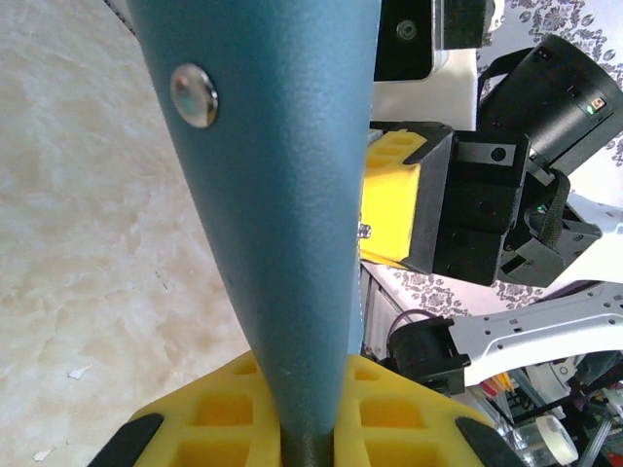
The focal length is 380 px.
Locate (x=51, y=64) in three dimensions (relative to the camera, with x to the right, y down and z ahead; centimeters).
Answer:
(-27.9, -18.9, 41.6)

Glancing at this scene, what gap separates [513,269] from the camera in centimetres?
26.1

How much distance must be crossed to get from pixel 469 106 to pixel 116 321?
0.293 m

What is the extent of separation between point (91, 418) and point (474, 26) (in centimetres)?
31.3

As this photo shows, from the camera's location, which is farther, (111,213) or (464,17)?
(111,213)

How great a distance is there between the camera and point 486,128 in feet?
0.728

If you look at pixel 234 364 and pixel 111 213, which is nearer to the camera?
pixel 234 364

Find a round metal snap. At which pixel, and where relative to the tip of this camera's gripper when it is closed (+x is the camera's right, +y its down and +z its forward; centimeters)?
(194, 94), offset (-1.3, -5.0, -5.2)

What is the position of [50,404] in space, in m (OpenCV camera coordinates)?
(-0.162, 0.107, 0.241)

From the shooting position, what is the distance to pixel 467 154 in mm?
171

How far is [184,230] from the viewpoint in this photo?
429 mm

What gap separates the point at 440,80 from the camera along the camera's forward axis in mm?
172

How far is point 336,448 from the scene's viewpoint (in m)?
0.059

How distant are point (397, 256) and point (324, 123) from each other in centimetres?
9.5

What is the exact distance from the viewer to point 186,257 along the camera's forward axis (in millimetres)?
408

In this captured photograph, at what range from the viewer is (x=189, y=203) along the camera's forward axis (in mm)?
463

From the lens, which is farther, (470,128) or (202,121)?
(470,128)

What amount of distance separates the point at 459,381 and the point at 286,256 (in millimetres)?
418
